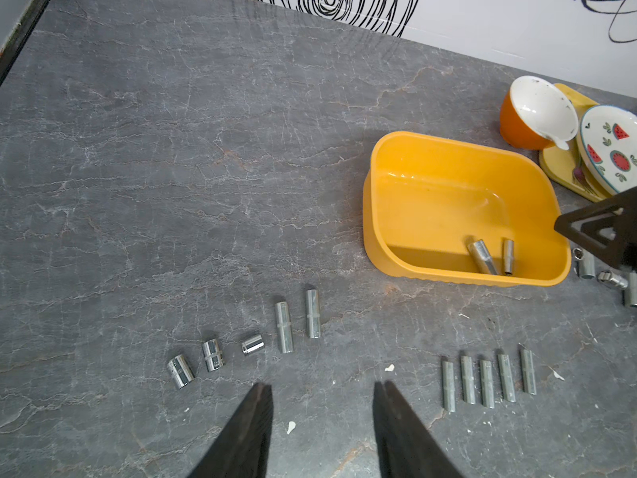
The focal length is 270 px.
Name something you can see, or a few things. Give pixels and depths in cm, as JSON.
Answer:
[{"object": "thin socket", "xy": [508, 257], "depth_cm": 35.6}, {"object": "thicker socket", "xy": [481, 257], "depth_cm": 34.2}]

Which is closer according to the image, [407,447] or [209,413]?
[407,447]

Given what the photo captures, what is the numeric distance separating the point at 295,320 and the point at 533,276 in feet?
0.97

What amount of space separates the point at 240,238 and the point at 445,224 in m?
0.27

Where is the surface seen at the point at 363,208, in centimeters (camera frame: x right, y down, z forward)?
(5.4, -3.4, 32.2)

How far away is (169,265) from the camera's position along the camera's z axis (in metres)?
0.29

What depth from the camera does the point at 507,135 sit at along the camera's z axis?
42.7cm

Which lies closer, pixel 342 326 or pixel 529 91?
pixel 342 326

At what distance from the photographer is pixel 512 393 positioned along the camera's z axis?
0.30 m

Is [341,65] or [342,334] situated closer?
[342,334]

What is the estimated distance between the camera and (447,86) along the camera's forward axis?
466mm

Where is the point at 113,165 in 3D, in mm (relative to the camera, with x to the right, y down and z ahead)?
(-236, -79, 312)

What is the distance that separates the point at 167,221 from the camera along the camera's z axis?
0.30 meters

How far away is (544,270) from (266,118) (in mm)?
399

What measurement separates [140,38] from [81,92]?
0.366 feet

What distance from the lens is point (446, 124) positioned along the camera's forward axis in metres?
0.43

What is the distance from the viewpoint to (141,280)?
278 mm

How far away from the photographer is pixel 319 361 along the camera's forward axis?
282 millimetres
